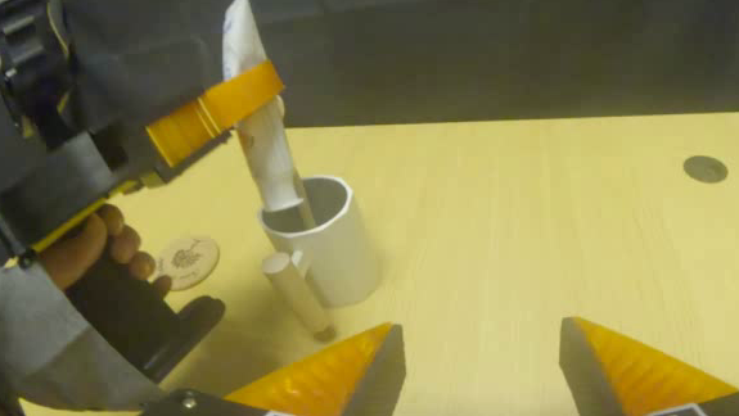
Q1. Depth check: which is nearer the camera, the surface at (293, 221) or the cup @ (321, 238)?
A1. the cup @ (321, 238)

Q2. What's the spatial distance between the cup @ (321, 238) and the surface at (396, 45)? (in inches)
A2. 15.5 inches

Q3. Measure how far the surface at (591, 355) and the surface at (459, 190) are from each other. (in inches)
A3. 13.5 inches

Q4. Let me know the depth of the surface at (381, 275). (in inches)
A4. 14.8 inches

